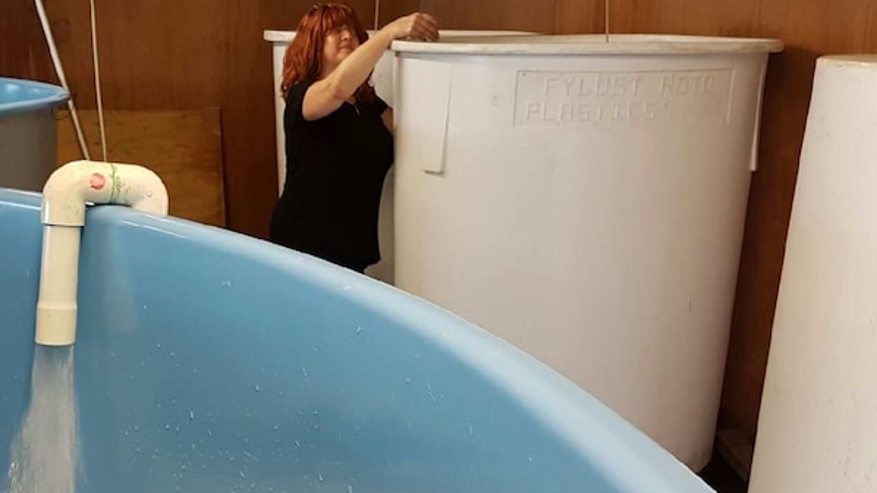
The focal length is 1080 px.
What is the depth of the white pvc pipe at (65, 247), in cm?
101.7
